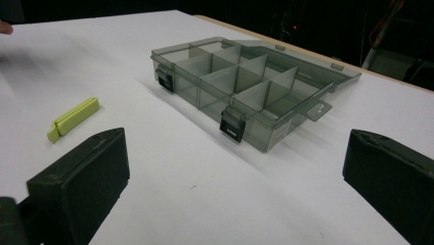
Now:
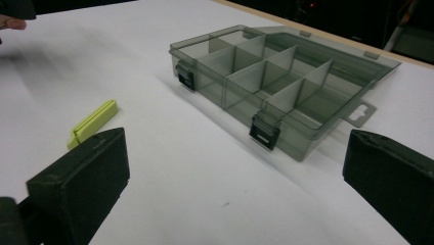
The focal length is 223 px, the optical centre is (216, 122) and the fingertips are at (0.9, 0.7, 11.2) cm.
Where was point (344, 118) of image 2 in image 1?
[302, 114]
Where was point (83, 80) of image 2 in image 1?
[66, 80]
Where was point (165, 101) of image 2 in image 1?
[144, 101]
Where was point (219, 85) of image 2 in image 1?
[194, 85]
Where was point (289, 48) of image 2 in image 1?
[260, 56]
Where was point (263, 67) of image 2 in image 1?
[236, 72]
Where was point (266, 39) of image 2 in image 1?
[242, 49]
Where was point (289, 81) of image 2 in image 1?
[258, 83]
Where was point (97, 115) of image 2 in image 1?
[79, 110]
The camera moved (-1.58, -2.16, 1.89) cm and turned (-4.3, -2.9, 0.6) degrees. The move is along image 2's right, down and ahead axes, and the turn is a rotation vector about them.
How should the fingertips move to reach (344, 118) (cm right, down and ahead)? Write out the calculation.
Match in image 1: (302, 114)
Lens distortion: small
With the camera's turn undone = (302, 114) rotated by (4.3, 2.9, -0.6) degrees = (316, 96)
Shift in x = 316 - 344 = -28 px
Pixels from centre = 316 - 216 = 100 px
Depth = (focal length * move right - pixels from centre * move ahead) / shift = (223 * (-1.58) - 100 * 1.89) / (-28) = (-352.34 - 189) / (-28) = -541.34 / (-28) = 19.3 cm
Right of the camera = (x - centre x) * depth / focal length = (344 - 216) * 19.3 / 223 = 11.1 cm
Down from the camera = (y - centre y) * depth / focal length = (118 - 122) * 19.3 / 223 = -0.3 cm
Offset = (right, down, depth) - fingertips = (11.1, -0.3, 19.3) - (0.9, 0.7, 11.2) = (10.2, -1.0, 8.1) cm
Between the fingers? no
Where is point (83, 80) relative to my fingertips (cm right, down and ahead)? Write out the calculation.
Match in image 1: (66, 80)
Lens distortion: small
With the camera's turn undone = (66, 80) rotated by (4.3, 2.9, -0.6) degrees = (79, 66)
Shift in y = 66 - 80 = -14 px
Pixels from centre = 66 - 122 = -56 px
Depth = (focal length * move down - pixels from centre * move ahead) / shift = (223 * (-2.16) - (-56) * 1.89) / (-14) = (-481.68 - (-105.84)) / (-14) = -375.84 / (-14) = 26.8 cm
Right of the camera ~ -16.1 cm
Down from the camera ~ -5.1 cm
Offset = (right, down, depth) - fingertips = (-16.1, -5.1, 26.8) - (0.9, 0.7, 11.2) = (-17.0, -5.8, 15.6) cm
Between the fingers? no
